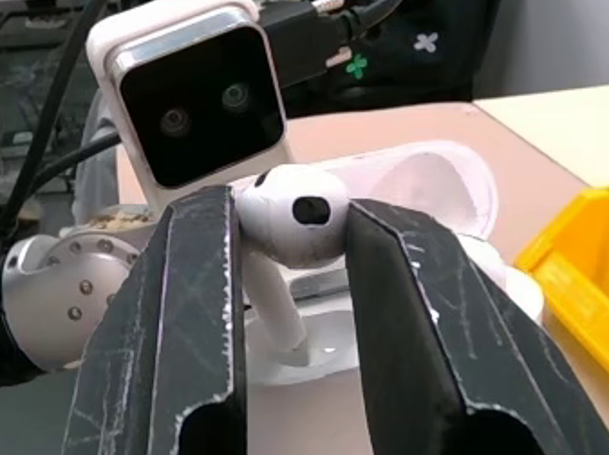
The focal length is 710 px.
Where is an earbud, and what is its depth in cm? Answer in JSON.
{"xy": [295, 206], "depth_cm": 9.7}
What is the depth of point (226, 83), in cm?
18.5
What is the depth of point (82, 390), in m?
0.062
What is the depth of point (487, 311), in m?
0.068
